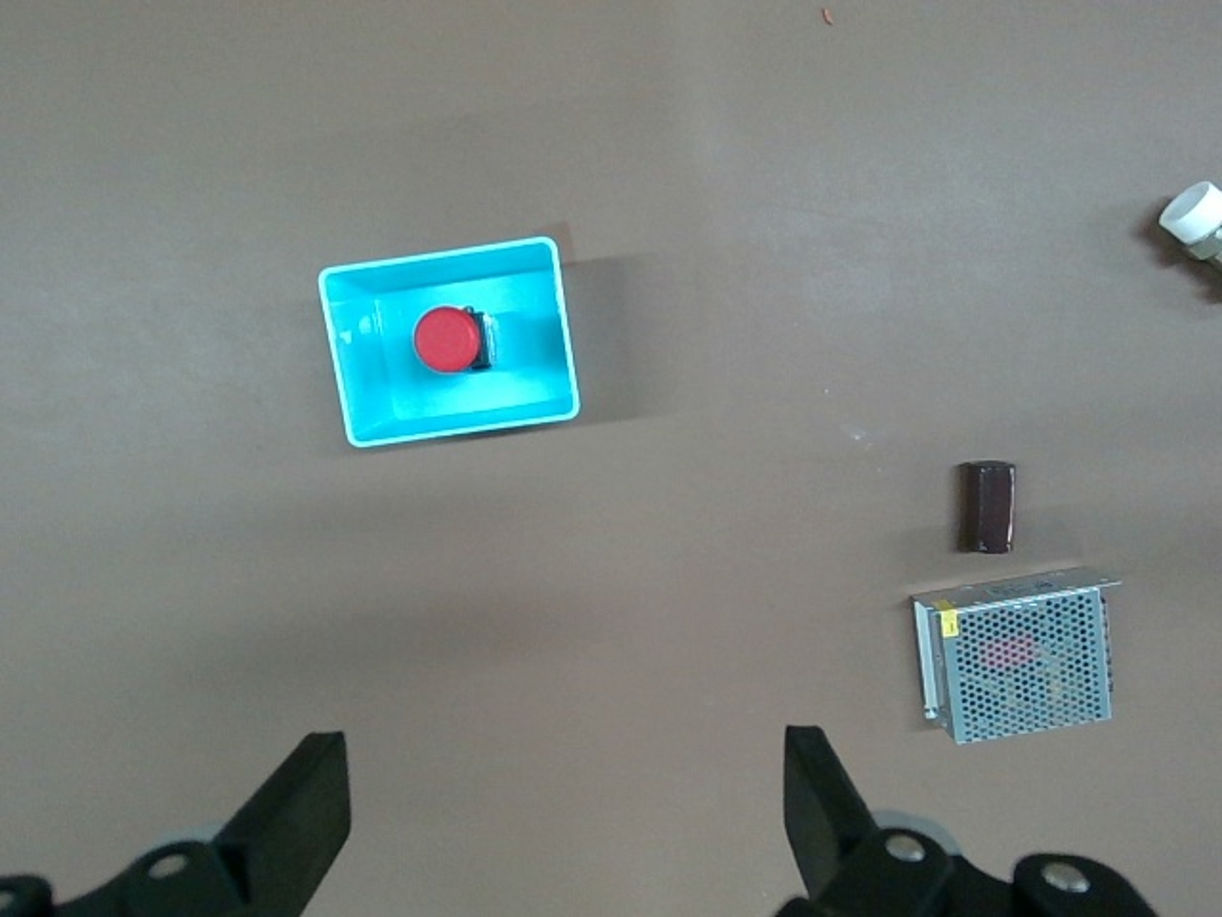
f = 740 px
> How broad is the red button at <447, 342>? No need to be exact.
Around 0.04 m, I'd say.
